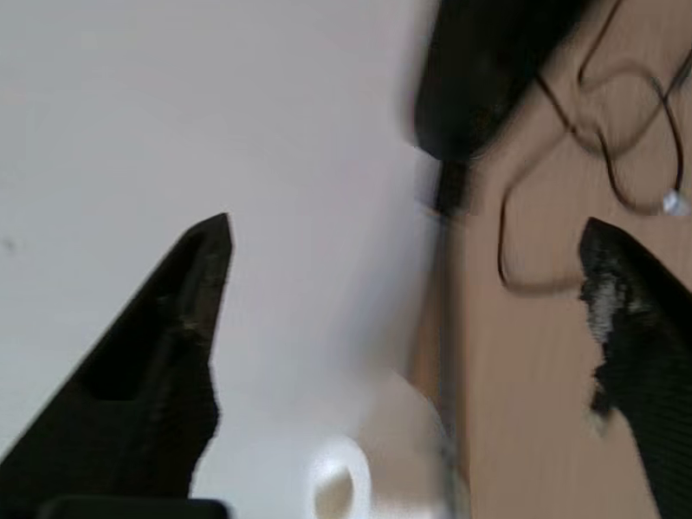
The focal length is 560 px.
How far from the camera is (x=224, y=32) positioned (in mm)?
462

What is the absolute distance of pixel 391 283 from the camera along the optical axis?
0.538 meters

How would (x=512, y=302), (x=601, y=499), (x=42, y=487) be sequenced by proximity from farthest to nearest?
1. (x=512, y=302)
2. (x=601, y=499)
3. (x=42, y=487)

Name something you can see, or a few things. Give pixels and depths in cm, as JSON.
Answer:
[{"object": "white tissue roll", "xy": [337, 494], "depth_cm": 40.9}]

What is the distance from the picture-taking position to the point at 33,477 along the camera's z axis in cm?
6.5

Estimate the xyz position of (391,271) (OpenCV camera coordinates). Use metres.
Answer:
(0.045, 0.012, 0.539)

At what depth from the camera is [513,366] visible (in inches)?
17.88

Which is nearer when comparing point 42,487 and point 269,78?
point 42,487

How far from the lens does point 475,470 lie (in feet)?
1.466

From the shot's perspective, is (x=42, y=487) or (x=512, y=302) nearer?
(x=42, y=487)

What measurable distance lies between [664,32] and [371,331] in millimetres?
351

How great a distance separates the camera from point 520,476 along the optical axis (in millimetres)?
411

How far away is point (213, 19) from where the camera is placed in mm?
458

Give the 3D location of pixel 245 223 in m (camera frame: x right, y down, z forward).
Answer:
(-0.081, -0.030, 0.463)

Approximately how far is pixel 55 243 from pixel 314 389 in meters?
0.233

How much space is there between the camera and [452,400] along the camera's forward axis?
49.4 cm

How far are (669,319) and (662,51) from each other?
17.61 inches

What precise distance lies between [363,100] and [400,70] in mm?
58
